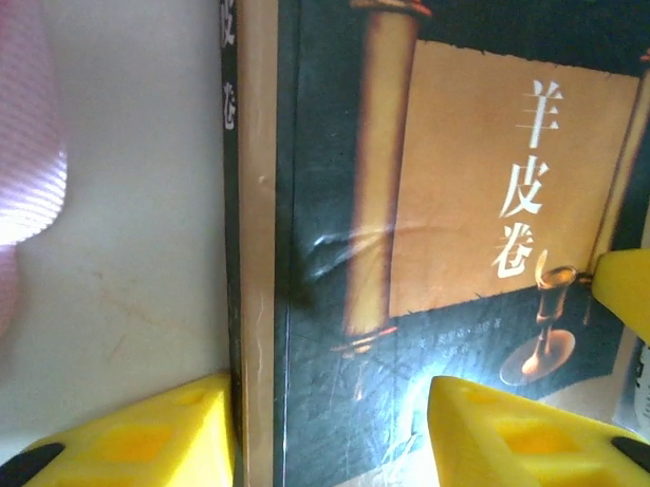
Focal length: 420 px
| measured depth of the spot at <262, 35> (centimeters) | 6 |
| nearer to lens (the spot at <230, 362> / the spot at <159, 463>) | spot at <159, 463> |
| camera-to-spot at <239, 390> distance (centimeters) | 8 |
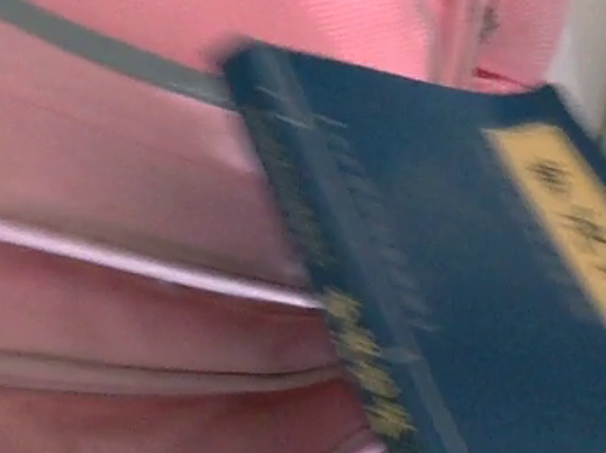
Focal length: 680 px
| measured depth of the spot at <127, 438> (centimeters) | 18 |
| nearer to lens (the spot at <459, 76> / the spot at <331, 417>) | spot at <331, 417> |
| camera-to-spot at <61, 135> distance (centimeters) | 16 |
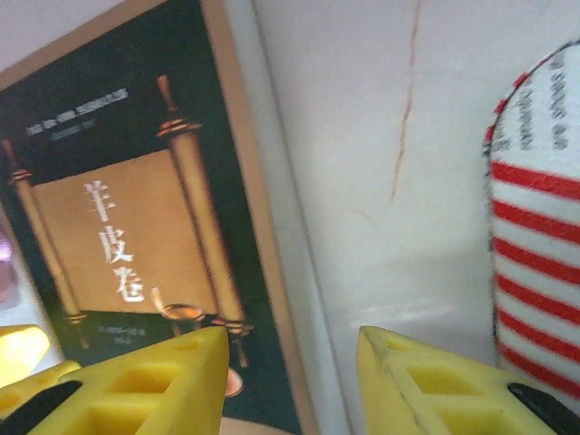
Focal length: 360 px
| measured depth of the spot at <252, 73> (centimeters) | 11 |
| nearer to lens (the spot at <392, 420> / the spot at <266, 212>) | spot at <392, 420> |
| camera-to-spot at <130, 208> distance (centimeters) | 13 |
